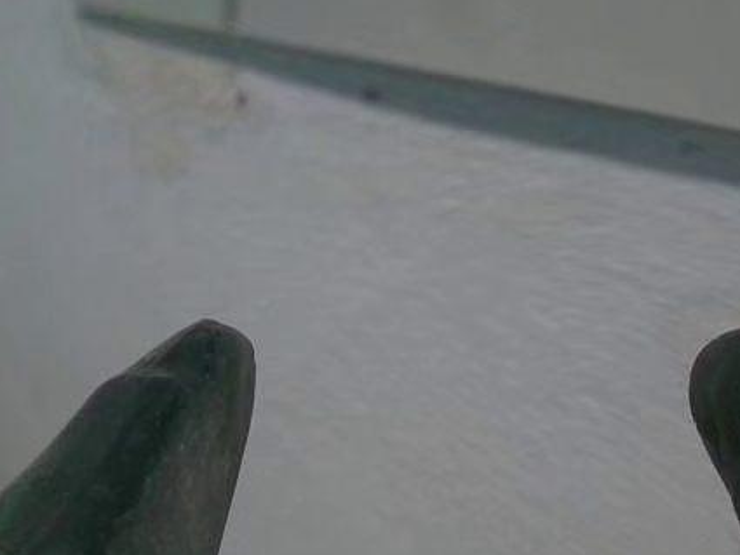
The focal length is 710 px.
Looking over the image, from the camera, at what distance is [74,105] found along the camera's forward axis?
0.953 feet

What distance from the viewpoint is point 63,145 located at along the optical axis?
0.306 m

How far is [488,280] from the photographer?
0.177 m

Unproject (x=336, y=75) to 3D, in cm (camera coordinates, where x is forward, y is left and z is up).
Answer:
(19.0, 0.8, 5.3)

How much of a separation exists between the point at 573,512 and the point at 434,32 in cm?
12.5

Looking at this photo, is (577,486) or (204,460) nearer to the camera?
(204,460)

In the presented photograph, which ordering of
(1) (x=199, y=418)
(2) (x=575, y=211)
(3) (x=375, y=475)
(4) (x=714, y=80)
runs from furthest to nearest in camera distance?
1. (3) (x=375, y=475)
2. (2) (x=575, y=211)
3. (4) (x=714, y=80)
4. (1) (x=199, y=418)

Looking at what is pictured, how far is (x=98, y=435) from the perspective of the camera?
6.8 cm

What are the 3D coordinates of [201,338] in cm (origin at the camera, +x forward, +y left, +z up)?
(9.2, 2.2, -0.8)

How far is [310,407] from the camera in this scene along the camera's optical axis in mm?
244

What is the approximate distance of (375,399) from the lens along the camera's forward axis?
0.221 meters

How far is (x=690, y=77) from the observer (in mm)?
130

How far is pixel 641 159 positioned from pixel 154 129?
0.177 meters

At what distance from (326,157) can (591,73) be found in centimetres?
8.4

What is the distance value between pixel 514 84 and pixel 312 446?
0.492 ft

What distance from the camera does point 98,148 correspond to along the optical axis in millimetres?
287

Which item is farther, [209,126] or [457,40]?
[209,126]

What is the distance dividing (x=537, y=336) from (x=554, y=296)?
12 mm

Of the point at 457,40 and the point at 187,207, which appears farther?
the point at 187,207

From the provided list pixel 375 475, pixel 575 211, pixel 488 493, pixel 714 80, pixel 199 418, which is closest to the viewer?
pixel 199 418

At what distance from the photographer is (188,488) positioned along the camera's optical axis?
74 millimetres

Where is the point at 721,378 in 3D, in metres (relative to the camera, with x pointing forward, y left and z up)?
(0.090, -0.047, -0.013)

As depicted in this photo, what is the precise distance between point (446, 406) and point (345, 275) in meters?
0.049
